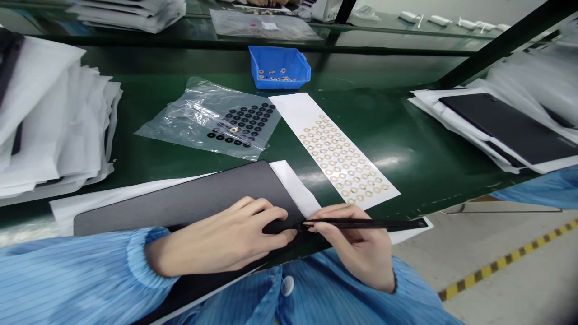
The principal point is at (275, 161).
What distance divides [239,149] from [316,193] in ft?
0.508

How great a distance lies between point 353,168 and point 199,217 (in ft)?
0.828

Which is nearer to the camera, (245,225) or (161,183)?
(245,225)

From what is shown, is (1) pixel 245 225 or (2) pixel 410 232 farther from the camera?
(2) pixel 410 232

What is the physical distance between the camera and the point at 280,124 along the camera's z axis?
0.910 ft

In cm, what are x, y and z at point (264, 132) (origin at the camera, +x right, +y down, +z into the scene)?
(-2.1, -7.2, 26.2)

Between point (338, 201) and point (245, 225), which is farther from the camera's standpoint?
point (338, 201)

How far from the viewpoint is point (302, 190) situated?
20.6cm

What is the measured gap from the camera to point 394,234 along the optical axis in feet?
2.009

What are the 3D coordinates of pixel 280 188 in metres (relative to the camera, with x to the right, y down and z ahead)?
(0.008, 0.052, 0.203)

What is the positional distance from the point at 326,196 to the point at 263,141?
15.9 centimetres

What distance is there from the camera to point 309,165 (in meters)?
0.236

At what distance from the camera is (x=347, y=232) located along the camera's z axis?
0.173 metres

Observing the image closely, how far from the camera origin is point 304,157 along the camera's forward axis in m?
0.243

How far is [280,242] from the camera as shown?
136mm

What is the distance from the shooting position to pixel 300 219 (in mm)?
186

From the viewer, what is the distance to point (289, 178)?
0.216m

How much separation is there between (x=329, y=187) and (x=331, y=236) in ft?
0.312

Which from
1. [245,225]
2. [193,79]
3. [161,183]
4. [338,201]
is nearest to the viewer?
[245,225]

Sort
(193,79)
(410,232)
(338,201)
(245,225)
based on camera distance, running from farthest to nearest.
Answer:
(410,232) > (193,79) > (338,201) > (245,225)

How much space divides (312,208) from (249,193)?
0.303 feet

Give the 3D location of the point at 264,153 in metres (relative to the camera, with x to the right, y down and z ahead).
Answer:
(-0.017, -0.018, 0.238)

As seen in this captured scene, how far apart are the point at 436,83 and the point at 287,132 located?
539 mm
